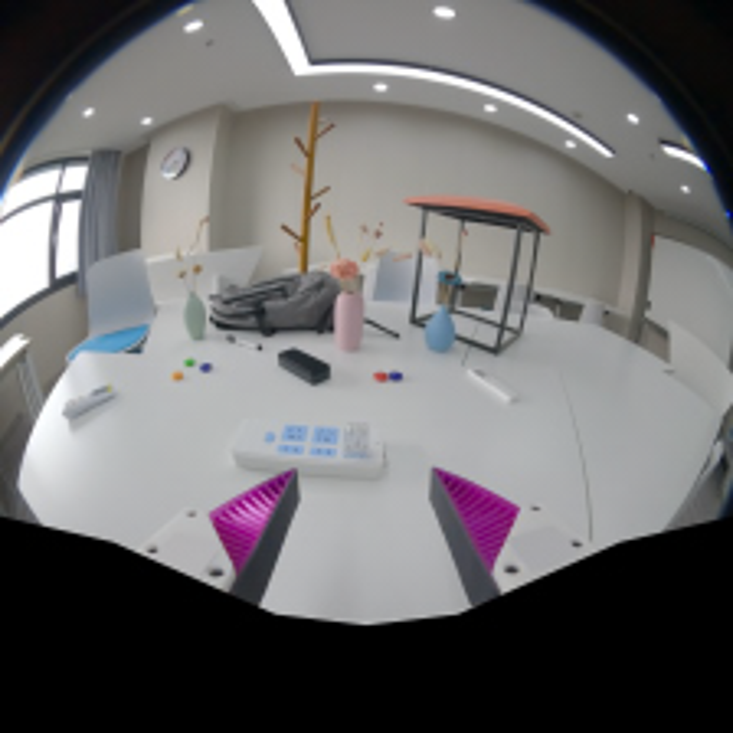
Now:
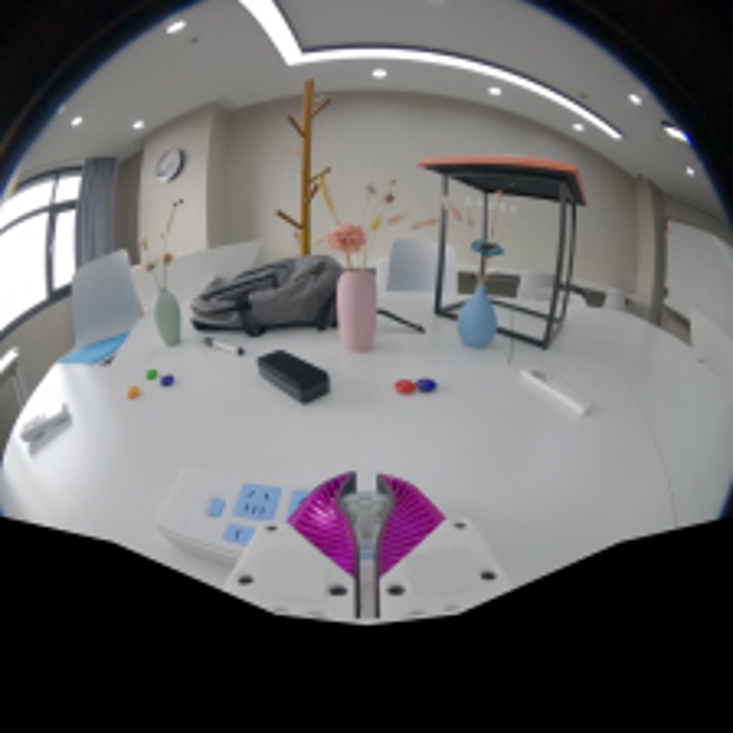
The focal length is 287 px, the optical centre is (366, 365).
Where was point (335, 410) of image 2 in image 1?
[334, 390]
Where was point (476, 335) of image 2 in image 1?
[438, 342]
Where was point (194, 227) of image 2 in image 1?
[196, 226]
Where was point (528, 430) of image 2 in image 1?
[462, 408]
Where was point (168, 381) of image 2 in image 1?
[207, 368]
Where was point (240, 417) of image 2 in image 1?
[270, 392]
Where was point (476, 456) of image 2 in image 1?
[422, 419]
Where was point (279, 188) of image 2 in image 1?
[278, 193]
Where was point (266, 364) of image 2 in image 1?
[286, 358]
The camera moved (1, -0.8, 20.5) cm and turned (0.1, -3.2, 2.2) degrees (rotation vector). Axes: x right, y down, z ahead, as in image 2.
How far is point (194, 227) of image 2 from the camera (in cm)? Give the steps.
In image 1: (196, 226)
Lens distortion: too large to triangulate
Estimated depth ≈ 206.5 cm
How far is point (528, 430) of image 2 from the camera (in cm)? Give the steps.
In image 1: (462, 408)
Lens distortion: too large to triangulate
Estimated depth ≈ 33.0 cm
